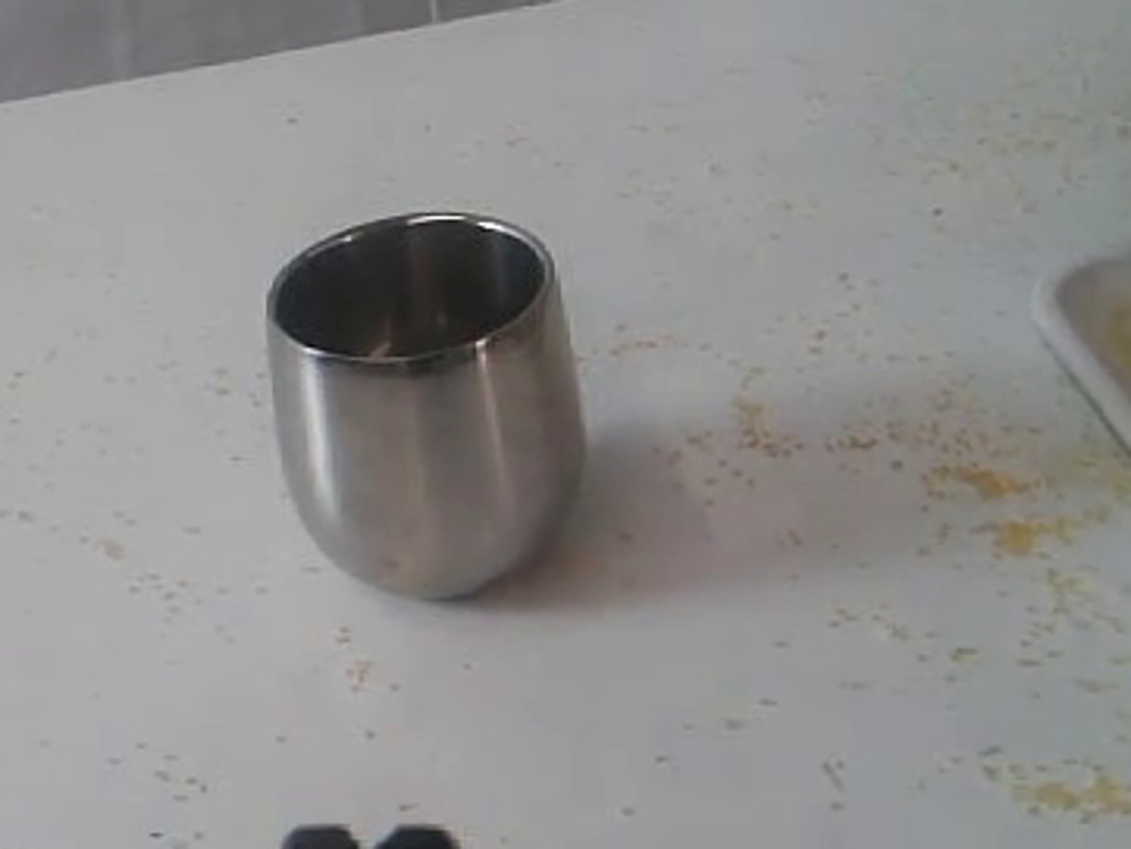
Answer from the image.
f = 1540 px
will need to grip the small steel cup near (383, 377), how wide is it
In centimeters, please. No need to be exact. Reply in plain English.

A gripper closing on the small steel cup near (383, 377) needs an opening of about 7 centimeters.

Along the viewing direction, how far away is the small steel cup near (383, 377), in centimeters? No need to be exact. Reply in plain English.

The small steel cup near (383, 377) is at a depth of 33 centimeters.

